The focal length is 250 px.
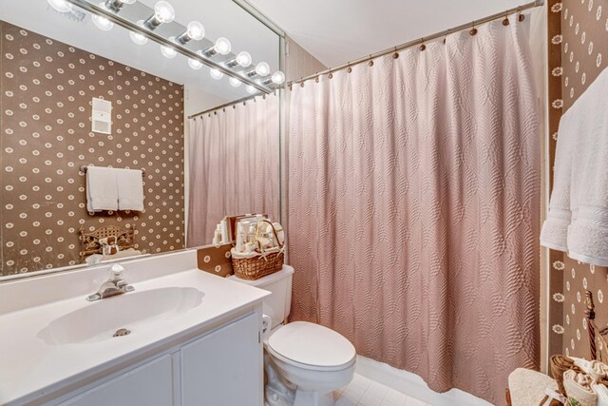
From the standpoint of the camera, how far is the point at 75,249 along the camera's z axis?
978mm

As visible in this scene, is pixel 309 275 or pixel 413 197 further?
pixel 309 275

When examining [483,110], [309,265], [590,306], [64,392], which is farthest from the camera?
[309,265]

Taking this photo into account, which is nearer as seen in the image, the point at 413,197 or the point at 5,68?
the point at 5,68

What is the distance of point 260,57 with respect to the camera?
5.96ft

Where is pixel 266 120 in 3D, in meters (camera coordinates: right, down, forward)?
(-0.27, -0.59, 1.80)

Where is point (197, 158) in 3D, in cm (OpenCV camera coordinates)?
(-60, -25, 141)

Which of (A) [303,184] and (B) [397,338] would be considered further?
(A) [303,184]

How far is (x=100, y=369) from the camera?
0.58 meters

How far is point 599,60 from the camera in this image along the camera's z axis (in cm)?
75

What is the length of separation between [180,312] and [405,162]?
1328 mm

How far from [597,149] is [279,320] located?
1496 mm

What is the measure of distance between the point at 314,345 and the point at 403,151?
1.14 metres

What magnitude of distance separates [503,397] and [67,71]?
2.33m

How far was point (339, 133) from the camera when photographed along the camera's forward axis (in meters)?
1.60

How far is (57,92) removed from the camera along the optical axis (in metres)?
0.92

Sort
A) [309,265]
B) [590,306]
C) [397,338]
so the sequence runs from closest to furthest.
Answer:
[590,306] < [397,338] < [309,265]

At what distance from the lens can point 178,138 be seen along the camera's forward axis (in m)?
1.29

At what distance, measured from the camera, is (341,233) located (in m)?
1.61

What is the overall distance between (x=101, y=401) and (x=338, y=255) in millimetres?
1254

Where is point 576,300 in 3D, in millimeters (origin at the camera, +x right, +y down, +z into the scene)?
(1044, 375, 962)

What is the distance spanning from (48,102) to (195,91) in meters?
0.63

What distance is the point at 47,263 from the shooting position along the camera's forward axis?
36.2 inches
